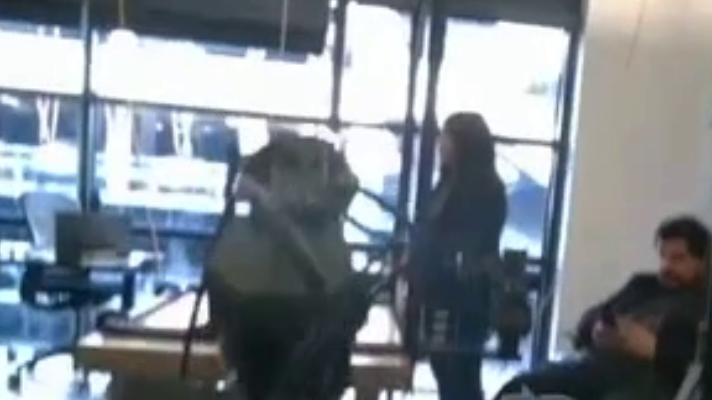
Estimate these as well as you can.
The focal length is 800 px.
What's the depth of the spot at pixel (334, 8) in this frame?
about 442.8 centimetres
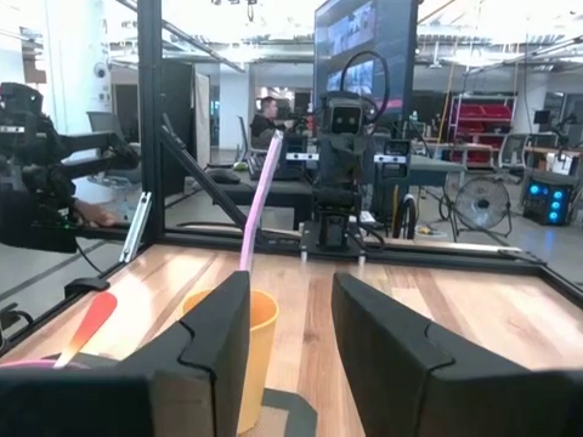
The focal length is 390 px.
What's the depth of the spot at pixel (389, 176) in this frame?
about 61.1 centimetres
